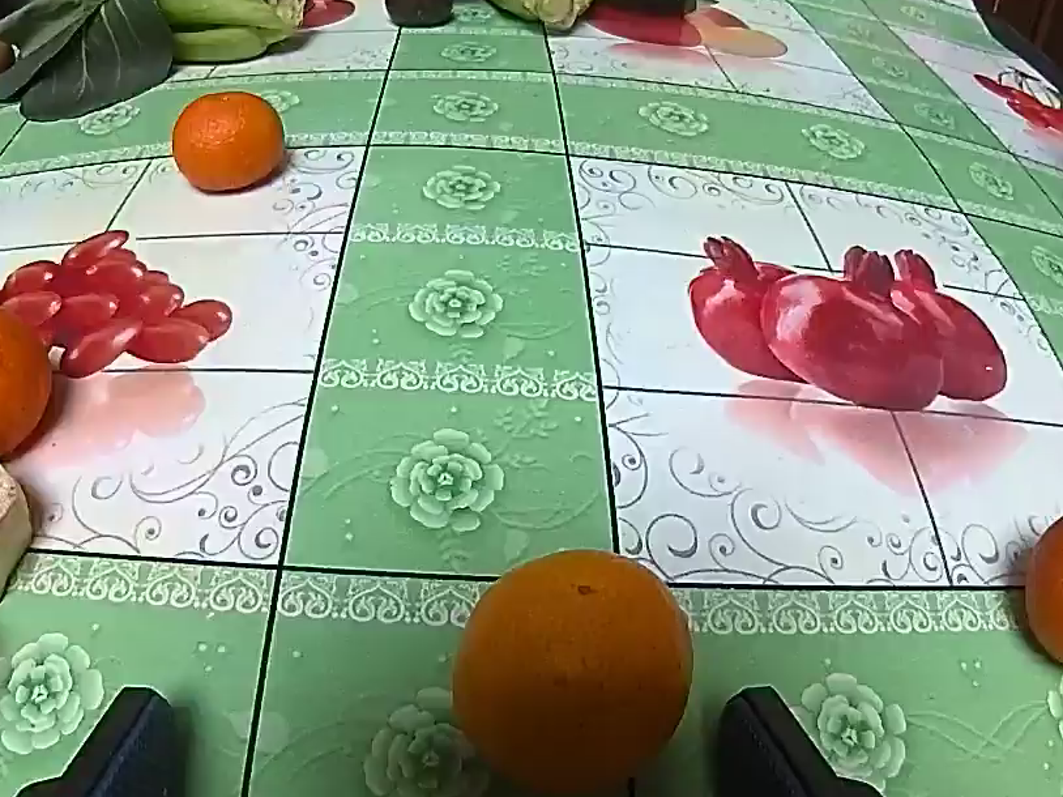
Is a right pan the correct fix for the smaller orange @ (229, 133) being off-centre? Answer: no
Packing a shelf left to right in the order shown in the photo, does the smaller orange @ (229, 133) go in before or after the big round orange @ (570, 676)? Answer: before
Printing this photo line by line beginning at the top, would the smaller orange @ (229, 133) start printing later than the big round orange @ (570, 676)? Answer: no
